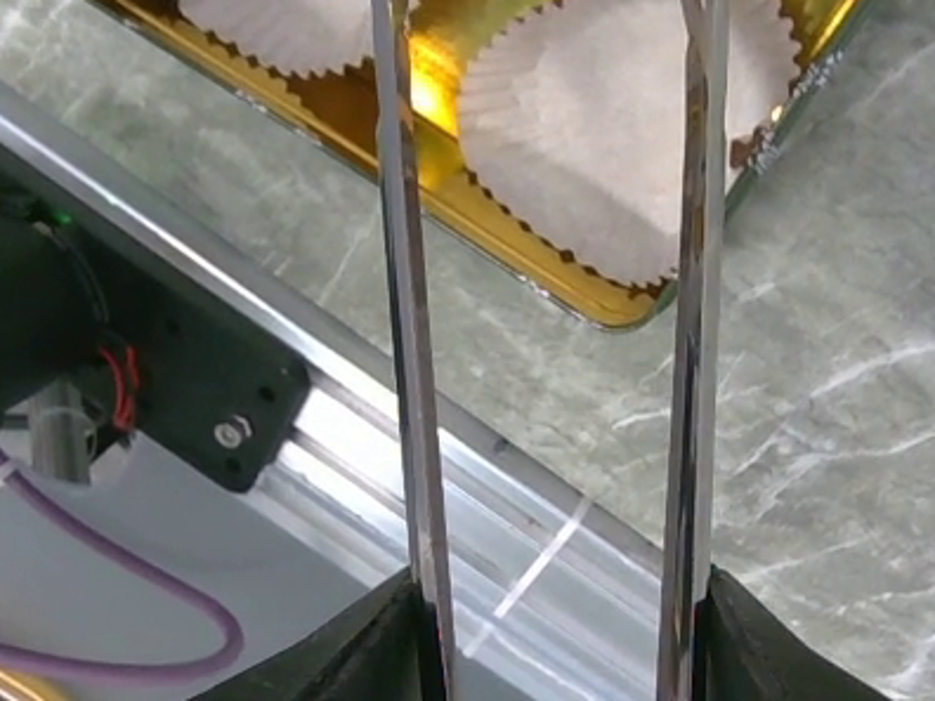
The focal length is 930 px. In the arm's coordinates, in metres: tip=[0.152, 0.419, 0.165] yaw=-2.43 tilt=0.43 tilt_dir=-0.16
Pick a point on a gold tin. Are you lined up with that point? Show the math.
Gold tin: at (466, 8)
Going straight down, the gripper lands at: (731, 279)
Offset right in the picture ≈ -0.065 m
Offset up in the picture ≈ 0.073 m
Picture right, in the arm's axes = (cos(yaw), sin(yaw)) = (cos(-2.43), sin(-2.43)) = (-0.757, -0.653)
Picture up, in the arm's axes = (-sin(yaw), cos(yaw)) = (0.653, -0.757)
Move = offset right * picture right + offset up * picture up = -0.065 * (-0.757, -0.653) + 0.073 * (0.653, -0.757) = (0.097, -0.013) m
New position = tip + move = (0.152, 0.419) + (0.097, -0.013) = (0.249, 0.406) m
Length of the move = sqrt(0.097^2 + (-0.013)^2) = 0.098 m
Lined up (within 0.02 m)? 0.098 >= 0.02, so no
